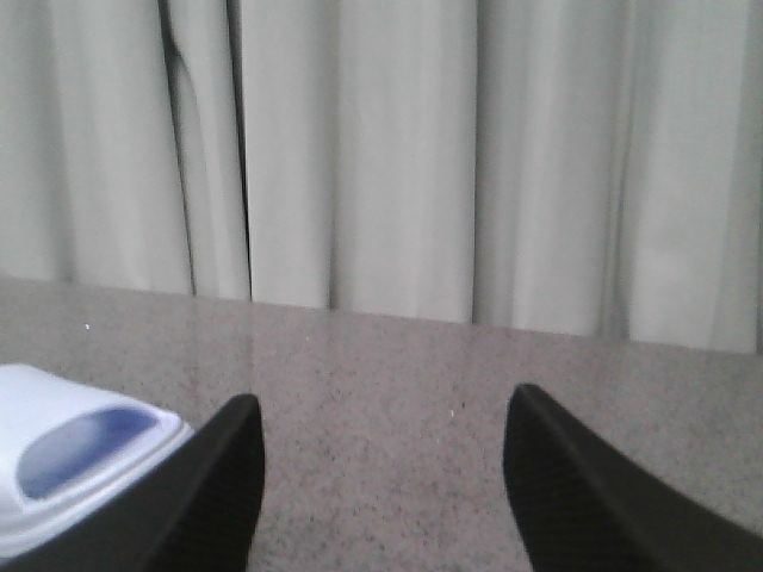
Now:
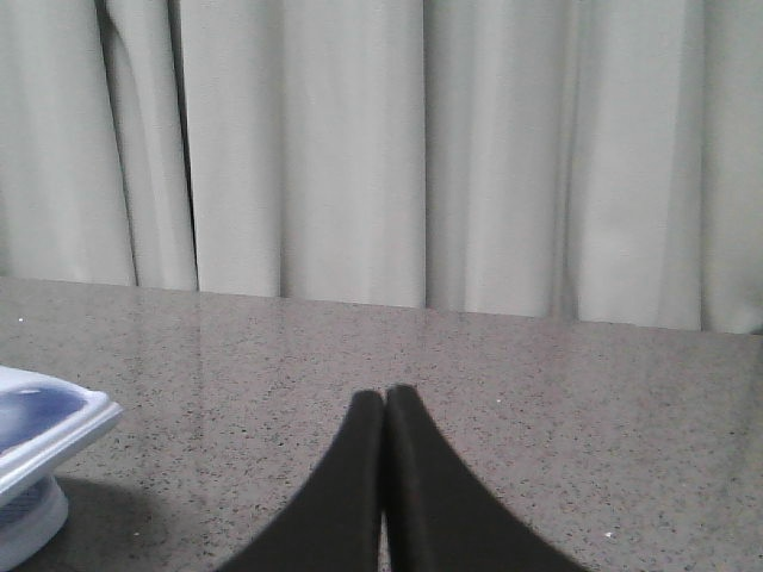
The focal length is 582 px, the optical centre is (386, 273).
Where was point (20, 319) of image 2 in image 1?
[87, 326]
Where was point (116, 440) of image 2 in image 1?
hidden
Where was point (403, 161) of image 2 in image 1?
[453, 178]
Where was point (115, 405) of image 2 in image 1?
[186, 427]
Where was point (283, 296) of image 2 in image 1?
[332, 307]
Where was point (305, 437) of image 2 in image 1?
[356, 452]
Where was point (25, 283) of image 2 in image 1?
[90, 289]
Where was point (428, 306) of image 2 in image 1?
[475, 322]
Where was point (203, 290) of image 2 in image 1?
[256, 300]
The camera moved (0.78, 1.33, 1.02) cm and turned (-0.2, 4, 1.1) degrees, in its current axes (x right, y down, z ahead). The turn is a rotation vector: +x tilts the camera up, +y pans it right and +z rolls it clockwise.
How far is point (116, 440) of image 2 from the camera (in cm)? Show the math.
Same point in image 1: hidden, so can't triangulate
Depth ~ 38.2 cm
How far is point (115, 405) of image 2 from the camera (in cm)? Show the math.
Same point in image 1: (186, 427)
Lens distortion: small
With the camera's turn undone = (186, 427) rotated by (0.2, -4, -1.1) degrees = (143, 433)
Shift in x = 143 - 115 = 28 px
Pixels from centre = 143 - 386 = -243 px
Depth = (focal length * move right - pixels from centre * move ahead) / shift = (582 * 0.78 - (-243) * 1.02) / 28 = (453.96 - (-247.86)) / 28 = 701.82 / 28 = 25.1 cm
